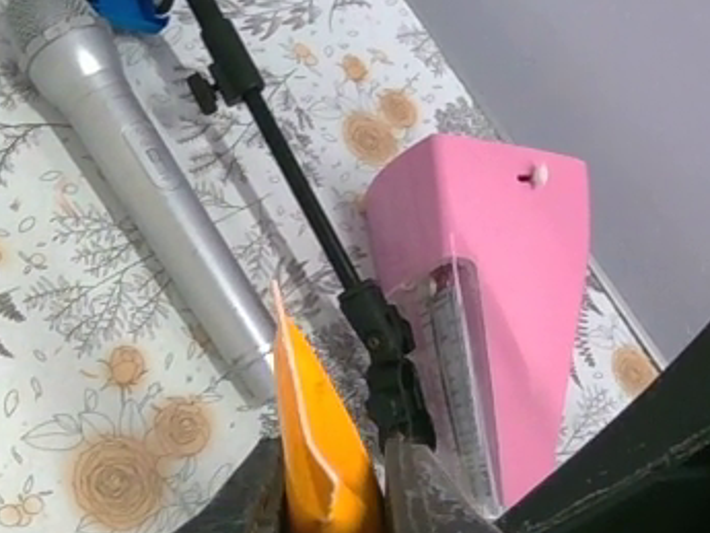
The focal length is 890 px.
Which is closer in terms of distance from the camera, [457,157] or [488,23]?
[457,157]

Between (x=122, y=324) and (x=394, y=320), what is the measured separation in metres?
0.137

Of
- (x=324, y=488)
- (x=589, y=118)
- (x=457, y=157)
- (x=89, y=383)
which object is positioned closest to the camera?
(x=324, y=488)

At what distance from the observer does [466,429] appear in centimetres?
44.5

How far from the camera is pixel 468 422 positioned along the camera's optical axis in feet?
1.460

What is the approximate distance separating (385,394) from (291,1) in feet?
0.939

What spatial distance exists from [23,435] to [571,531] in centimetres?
27.8

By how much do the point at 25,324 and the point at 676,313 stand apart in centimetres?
48.8

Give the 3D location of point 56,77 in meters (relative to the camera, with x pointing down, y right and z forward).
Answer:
(-0.090, -0.144, 0.436)

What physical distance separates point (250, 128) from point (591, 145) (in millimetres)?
288

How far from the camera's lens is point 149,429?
1.333 feet

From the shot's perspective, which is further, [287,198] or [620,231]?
[620,231]

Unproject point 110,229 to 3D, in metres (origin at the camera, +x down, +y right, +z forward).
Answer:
(-0.018, -0.122, 0.446)

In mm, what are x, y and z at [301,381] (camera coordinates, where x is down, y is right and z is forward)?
(15, -7, 117)

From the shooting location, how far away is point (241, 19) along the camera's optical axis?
56.5cm

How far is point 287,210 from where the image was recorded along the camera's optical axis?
1.676 feet

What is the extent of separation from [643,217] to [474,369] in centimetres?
29.4

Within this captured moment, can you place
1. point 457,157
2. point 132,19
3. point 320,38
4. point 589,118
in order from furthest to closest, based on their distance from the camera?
point 589,118 > point 320,38 > point 132,19 > point 457,157

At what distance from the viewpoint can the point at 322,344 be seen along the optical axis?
478 millimetres

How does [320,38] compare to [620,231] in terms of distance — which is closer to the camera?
[320,38]

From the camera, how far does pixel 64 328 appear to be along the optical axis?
0.410m

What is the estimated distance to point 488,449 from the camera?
43.8cm

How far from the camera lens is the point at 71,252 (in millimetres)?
430
